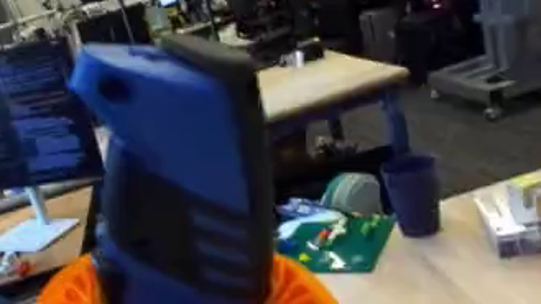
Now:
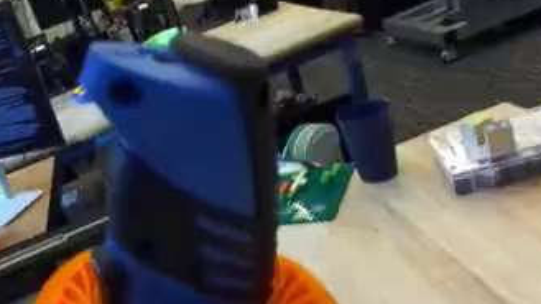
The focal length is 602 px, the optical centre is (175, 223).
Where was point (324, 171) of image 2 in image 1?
[364, 222]
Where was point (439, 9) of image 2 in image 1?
[487, 66]
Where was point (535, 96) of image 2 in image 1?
out of view
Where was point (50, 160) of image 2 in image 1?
[88, 189]
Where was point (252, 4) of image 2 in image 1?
[298, 50]
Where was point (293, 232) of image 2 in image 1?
[329, 281]
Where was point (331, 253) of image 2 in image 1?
out of view
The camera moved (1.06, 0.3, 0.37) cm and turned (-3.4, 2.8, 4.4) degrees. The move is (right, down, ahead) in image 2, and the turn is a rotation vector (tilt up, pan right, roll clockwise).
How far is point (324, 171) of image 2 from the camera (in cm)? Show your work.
In image 1: (364, 222)
Lens distortion: small
With the camera's turn undone = (364, 222) rotated by (3.4, -2.8, -4.4) degrees = (331, 173)
Parallax in x = 331 - 324 = 7 px, too small to triangulate
Estimated depth ≈ 95.0 cm
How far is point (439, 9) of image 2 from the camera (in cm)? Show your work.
In image 1: (487, 66)
Lens distortion: small
With the camera's turn undone = (487, 66) rotated by (3.4, -2.8, -4.4) degrees = (442, 9)
Parallax in x = 442 - 439 = 3 px, too small to triangulate
Estimated depth ≈ 395.4 cm
